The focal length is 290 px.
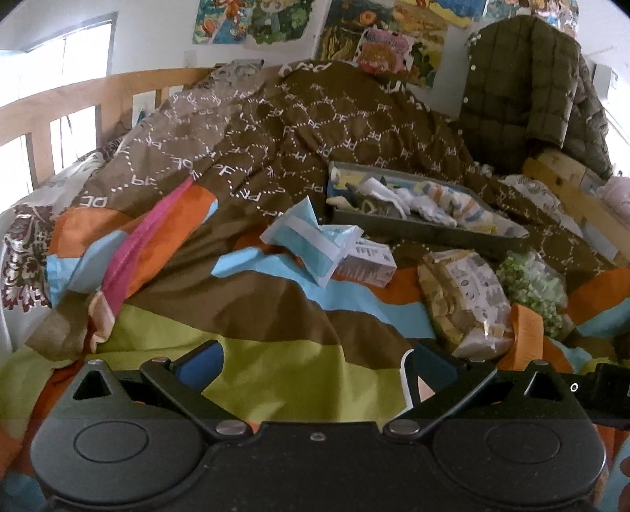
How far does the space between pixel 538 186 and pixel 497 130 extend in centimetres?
27.8

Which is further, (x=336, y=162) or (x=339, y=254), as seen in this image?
(x=336, y=162)

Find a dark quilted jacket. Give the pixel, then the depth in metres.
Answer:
(524,78), 0.635 metres

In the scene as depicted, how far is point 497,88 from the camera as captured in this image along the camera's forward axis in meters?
0.725

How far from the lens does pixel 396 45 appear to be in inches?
37.61

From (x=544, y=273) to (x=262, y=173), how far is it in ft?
1.626

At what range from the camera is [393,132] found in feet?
2.280

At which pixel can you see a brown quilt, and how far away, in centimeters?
(315, 118), 64.9 centimeters

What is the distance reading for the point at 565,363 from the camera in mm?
275

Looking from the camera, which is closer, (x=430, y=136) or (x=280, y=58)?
(x=430, y=136)

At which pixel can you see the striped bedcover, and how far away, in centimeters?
(236,315), 23.9 centimeters

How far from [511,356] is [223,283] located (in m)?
0.302

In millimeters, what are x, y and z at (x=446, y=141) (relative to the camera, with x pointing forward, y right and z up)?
(714, 357, 370)

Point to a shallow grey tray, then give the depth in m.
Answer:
[425, 232], 0.447 m

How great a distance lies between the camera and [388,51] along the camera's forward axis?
0.975 meters

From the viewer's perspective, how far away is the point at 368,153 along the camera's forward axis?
2.242 feet

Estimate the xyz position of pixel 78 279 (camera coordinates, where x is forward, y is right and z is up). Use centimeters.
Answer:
(18.0, -19.4, -0.5)

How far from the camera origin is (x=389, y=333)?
0.286 meters

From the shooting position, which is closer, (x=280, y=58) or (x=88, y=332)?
(x=88, y=332)

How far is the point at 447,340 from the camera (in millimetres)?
293

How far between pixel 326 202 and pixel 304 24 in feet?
3.362
